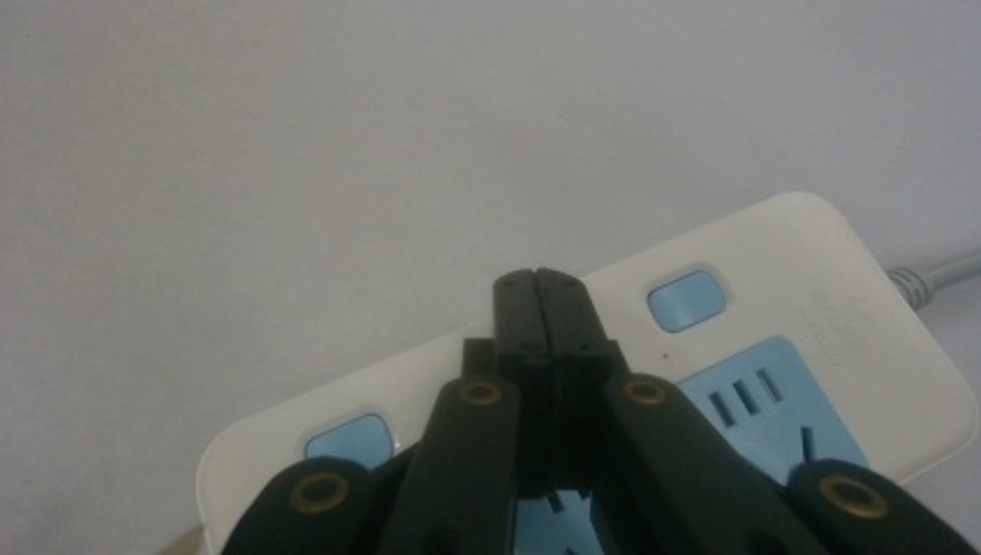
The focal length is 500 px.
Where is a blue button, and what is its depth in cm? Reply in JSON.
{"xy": [686, 301], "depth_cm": 11.9}
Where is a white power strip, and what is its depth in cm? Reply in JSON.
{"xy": [771, 280], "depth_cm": 12.1}
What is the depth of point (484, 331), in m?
0.10
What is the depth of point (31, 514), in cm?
12.6
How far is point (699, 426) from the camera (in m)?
0.06
